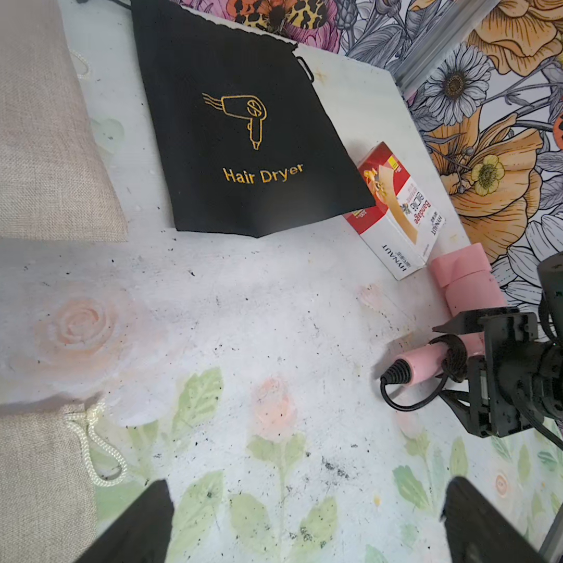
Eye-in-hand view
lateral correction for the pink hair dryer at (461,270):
right
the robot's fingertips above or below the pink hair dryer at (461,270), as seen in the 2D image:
below
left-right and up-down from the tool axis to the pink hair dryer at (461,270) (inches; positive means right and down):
(8, 4)
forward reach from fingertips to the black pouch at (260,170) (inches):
13
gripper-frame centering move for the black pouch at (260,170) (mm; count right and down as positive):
(-56, -37)
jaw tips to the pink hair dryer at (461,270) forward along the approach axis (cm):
38
